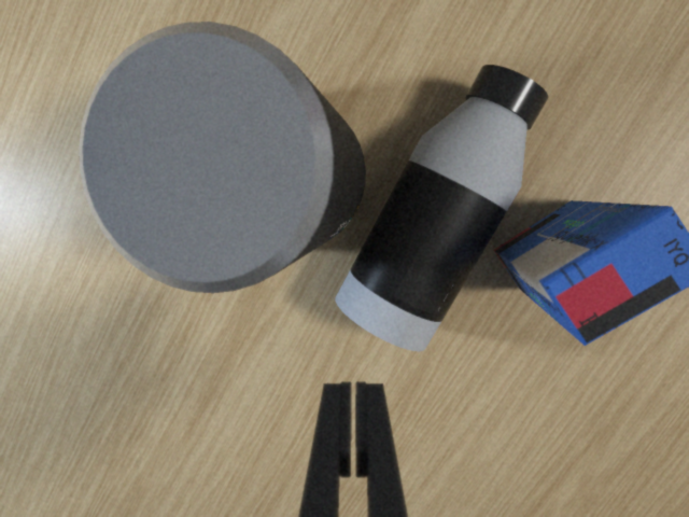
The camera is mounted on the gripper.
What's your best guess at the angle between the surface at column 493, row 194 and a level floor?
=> 32 deg
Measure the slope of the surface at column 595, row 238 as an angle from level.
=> 90 deg
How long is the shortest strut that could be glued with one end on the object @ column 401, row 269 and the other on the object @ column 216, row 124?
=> 11mm
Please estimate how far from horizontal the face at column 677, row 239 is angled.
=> 0 deg
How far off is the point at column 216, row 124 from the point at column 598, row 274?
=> 118mm
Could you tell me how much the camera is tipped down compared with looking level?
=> 79 deg
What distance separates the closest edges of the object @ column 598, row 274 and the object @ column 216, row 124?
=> 68mm
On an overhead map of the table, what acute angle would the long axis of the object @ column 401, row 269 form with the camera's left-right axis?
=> 62 deg
